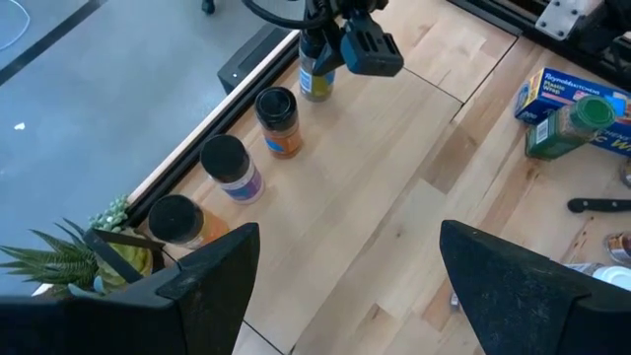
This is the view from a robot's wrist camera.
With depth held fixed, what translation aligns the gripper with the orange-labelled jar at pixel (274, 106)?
Left 55 millimetres, then up 14 millimetres

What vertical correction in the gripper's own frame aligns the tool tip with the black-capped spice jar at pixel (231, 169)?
Down 39 millimetres

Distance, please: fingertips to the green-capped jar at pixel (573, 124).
421 millimetres

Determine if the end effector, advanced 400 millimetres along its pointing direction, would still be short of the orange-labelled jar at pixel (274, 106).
No

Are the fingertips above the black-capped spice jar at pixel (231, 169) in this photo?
No

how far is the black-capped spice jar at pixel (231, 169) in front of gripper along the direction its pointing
194 millimetres

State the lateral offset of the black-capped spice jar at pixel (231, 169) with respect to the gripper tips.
Left 93 millimetres

